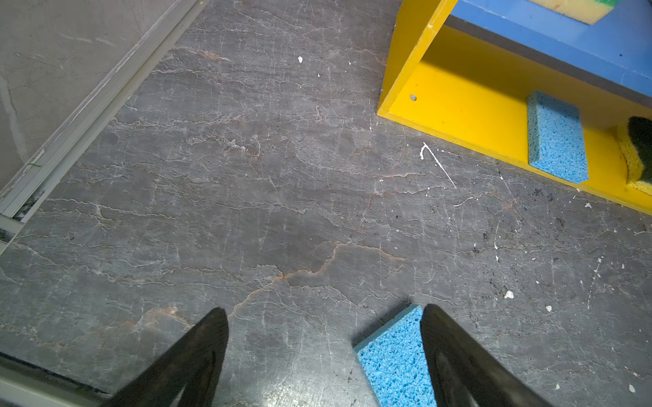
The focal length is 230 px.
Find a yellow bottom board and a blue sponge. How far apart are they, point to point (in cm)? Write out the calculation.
Yellow bottom board: at (472, 83), depth: about 34.0 cm
Blue sponge: at (555, 136), depth: about 31.8 cm
Difference across the image: about 12.9 cm
Depth difference = 34.0 - 31.8 = 2.2 cm
Straight-line distance = sqrt(difference across the image^2 + depth difference^2) = sqrt(12.9^2 + 2.2^2) = 13.1 cm
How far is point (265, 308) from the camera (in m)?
0.216
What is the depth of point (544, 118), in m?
0.324
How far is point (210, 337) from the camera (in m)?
0.082
